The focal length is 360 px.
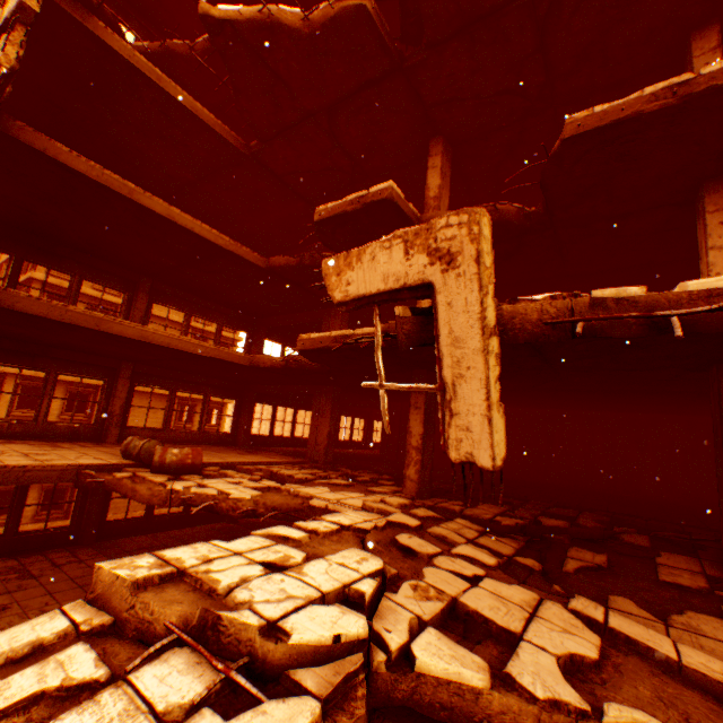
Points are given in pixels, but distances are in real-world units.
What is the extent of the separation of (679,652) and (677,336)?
3242 mm

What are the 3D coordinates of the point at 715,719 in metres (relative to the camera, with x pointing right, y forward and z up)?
(2.63, 2.68, -2.65)

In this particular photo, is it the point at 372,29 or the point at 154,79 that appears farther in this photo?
the point at 154,79

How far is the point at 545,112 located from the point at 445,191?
2651mm

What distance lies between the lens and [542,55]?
7.08 metres

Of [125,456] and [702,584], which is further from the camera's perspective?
[125,456]

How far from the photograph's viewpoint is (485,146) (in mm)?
9336

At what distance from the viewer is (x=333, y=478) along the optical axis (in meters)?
9.24

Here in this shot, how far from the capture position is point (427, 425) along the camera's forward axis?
26.1ft

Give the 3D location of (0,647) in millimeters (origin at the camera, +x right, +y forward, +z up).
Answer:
(-2358, 2361, -1871)

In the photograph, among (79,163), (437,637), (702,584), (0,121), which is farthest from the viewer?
(79,163)

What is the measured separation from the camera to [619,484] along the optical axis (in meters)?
11.8

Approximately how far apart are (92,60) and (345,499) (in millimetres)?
10940

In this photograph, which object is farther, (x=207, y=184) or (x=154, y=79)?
(x=207, y=184)

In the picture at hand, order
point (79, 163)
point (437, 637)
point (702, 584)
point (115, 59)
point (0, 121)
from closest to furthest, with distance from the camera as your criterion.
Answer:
point (437, 637) < point (702, 584) < point (0, 121) < point (79, 163) < point (115, 59)

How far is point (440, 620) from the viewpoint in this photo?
310 cm

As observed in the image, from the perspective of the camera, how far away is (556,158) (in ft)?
18.8

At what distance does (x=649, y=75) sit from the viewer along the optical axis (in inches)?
286

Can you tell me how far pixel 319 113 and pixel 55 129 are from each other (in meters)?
7.75

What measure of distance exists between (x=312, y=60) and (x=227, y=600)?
9.47m

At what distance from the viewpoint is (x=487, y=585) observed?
3.78m

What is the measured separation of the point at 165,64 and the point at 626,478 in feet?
63.3

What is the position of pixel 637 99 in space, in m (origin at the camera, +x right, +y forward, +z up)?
(3.73, 4.89, 3.54)
